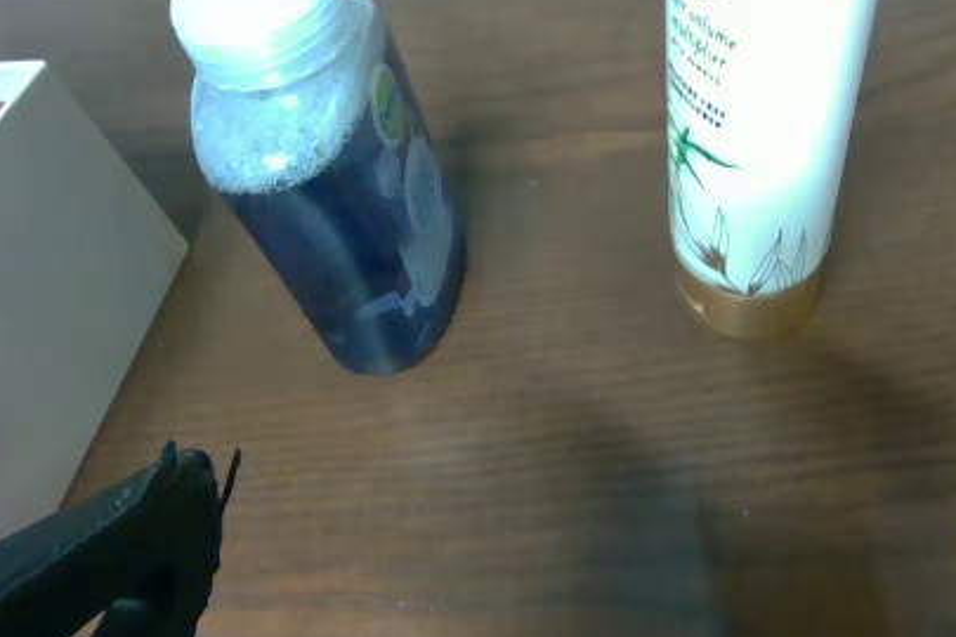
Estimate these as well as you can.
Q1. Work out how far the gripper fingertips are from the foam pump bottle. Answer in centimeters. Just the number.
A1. 13.3

